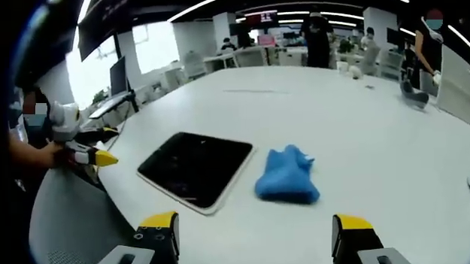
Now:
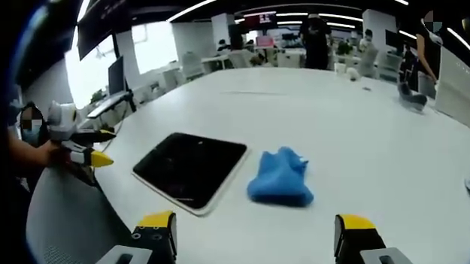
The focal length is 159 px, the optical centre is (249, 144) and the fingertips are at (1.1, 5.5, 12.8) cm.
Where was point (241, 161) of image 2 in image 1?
[247, 159]
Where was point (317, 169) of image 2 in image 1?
[323, 167]
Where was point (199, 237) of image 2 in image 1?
[205, 236]
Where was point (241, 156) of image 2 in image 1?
[247, 155]
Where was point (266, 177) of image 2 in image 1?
[273, 175]
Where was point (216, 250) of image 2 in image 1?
[223, 248]
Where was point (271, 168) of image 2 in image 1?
[278, 166]
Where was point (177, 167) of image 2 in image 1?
[182, 166]
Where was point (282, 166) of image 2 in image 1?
[289, 164]
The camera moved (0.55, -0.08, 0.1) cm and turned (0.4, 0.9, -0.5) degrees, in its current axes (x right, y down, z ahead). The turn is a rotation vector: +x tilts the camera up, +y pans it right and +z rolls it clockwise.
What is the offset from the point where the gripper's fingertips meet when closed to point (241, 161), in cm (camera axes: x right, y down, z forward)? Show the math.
Same point in image 1: (247, 159)
Lens distortion: small
Without the rotation = (247, 159) rotated by (-0.4, -0.9, 0.5) degrees = (244, 160)
Disparity in x = 244 − 241 = 3 px, too small to triangulate
Depth ≈ 27.8 cm
Right of the camera = (x − centre x) × depth / focal length = (241 − 249) × 27.8 / 159 = -1.4 cm
Down from the camera = (y − centre y) × depth / focal length = (161 − 144) × 27.8 / 159 = 3.0 cm
Offset = (right, down, depth) − fingertips = (-1.4, 3.0, 27.8) − (1.1, 5.5, 12.8) = (-2.5, -2.5, 15.0) cm
Is that point where the fingertips would close? no
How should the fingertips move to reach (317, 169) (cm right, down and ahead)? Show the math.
Same point in image 1: (323, 167)
Lens distortion: small
Without the rotation = (323, 167) rotated by (-0.4, -0.9, 0.5) degrees = (320, 169)
Disparity in x = 320 − 317 = 3 px, too small to triangulate
Depth ≈ 24.4 cm
Right of the camera ≈ 11.4 cm
Down from the camera ≈ 4.1 cm
Offset = (right, down, depth) − fingertips = (11.4, 4.1, 24.4) − (1.1, 5.5, 12.8) = (10.3, -1.4, 11.6) cm
Is that point where the fingertips would close? no
